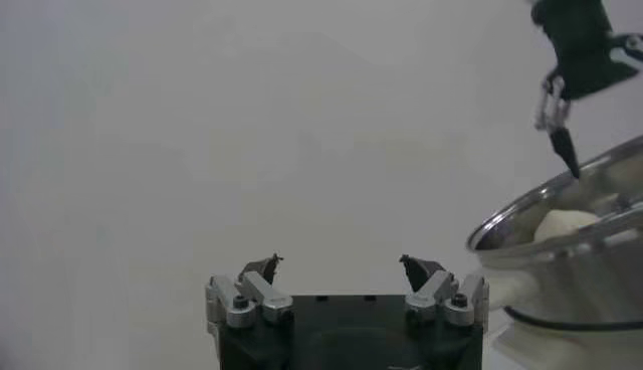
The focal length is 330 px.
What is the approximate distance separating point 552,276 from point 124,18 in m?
0.783

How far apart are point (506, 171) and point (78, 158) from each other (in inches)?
32.19

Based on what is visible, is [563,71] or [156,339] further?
[156,339]

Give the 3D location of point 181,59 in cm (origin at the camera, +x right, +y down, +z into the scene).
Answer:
(-26.9, -25.0, 63.1)

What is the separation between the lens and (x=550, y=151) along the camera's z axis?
68.3 cm

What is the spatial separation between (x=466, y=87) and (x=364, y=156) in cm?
27.2

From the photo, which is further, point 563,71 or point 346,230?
point 346,230

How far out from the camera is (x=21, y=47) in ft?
1.988

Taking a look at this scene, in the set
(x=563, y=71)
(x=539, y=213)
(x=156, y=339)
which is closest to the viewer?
(x=563, y=71)

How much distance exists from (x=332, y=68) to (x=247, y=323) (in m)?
0.597

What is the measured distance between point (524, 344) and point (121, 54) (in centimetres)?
76.2

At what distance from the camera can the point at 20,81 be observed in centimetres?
59.8

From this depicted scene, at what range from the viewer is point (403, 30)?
27.20 inches

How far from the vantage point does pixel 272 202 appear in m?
0.611

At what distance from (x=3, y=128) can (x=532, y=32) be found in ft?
3.515

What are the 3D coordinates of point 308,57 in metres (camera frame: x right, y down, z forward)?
(-0.025, -0.263, 0.657)

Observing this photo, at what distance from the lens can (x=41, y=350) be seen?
0.552 m

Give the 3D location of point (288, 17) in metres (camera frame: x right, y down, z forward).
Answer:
(-0.066, -0.349, 0.667)

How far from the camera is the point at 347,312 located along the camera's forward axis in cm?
15.8

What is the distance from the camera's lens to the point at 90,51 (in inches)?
24.31

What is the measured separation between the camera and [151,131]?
0.608 meters

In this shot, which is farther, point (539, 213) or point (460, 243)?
point (460, 243)

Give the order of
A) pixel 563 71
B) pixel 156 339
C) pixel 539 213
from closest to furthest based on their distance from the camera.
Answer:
pixel 563 71, pixel 539 213, pixel 156 339
